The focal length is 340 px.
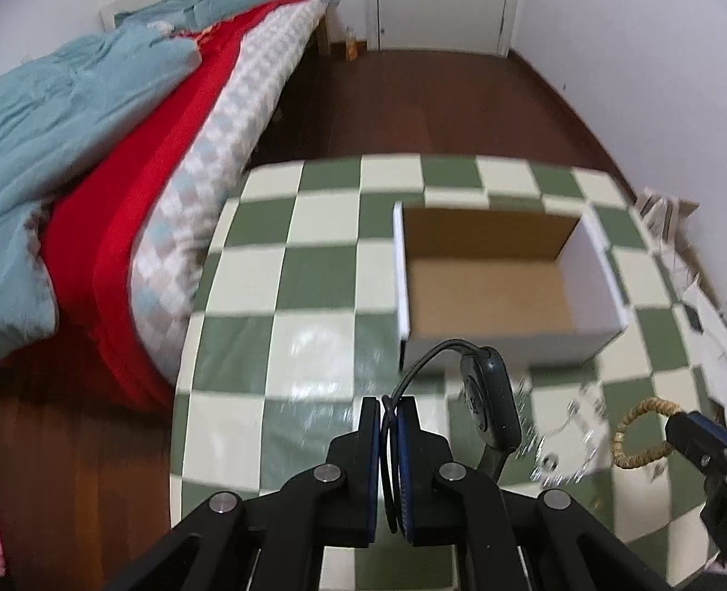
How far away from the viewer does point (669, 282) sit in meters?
0.299

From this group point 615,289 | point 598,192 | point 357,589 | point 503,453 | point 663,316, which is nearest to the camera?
point 503,453

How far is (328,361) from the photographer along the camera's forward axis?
283 mm

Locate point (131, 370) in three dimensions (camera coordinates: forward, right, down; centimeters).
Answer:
(36.7, -31.4, 9.4)

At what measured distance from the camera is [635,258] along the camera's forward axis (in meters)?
0.320

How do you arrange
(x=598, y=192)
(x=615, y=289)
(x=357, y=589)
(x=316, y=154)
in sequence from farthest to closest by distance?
(x=316, y=154), (x=598, y=192), (x=615, y=289), (x=357, y=589)

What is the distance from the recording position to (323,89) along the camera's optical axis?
1.457 m

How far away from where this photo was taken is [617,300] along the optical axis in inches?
8.45

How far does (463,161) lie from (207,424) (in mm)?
426

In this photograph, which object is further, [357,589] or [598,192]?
[598,192]

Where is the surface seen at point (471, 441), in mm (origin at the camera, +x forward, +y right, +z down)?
(239, 85, 115)

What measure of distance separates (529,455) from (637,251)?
0.306 metres

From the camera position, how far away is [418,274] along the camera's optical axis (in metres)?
0.319

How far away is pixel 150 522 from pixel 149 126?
2.823ft

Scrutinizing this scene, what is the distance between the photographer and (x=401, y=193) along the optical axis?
1.253 ft

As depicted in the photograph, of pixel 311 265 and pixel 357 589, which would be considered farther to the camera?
pixel 311 265

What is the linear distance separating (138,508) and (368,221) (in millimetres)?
852

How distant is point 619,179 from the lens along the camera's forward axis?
38.36 inches

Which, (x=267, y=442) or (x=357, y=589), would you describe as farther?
(x=267, y=442)

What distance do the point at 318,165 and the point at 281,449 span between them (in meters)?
0.344

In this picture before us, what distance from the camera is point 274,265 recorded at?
340 mm

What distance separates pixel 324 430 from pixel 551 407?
0.193 m

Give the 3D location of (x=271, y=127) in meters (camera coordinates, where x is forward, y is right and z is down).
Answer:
(1.287, -0.402, -0.723)
